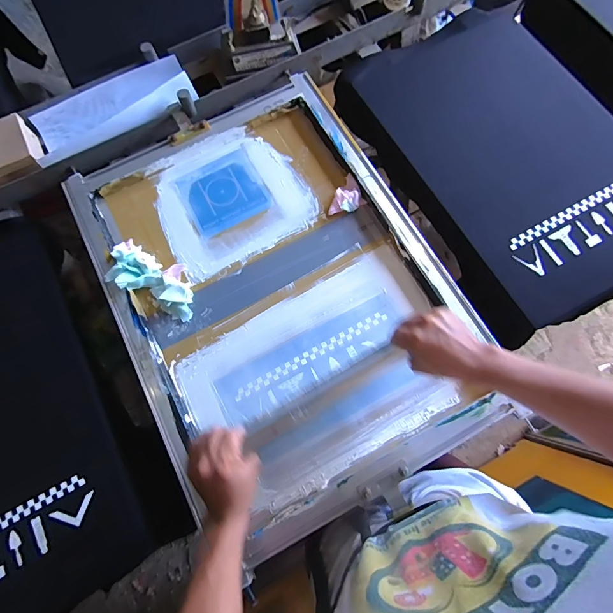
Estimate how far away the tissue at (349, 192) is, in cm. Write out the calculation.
Edge pixels: (328, 215), (363, 198)
Physical size ~ 7.2 cm
Size in pixels = sqrt((363 - 328)**2 + (215 - 198)**2) = 39 px
Focal length ~ 370 px
Distance from the camera = focal length * physical size / size in pixels = 370 * 7.2 / 39 = 68.3 cm
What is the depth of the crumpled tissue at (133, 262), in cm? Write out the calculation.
Edge pixels: (105, 274), (162, 274)
Physical size ~ 10.0 cm
Size in pixels = 162 - 105 = 57 px
Distance from the camera = focal length * physical size / size in pixels = 370 * 10.0 / 57 = 64.9 cm
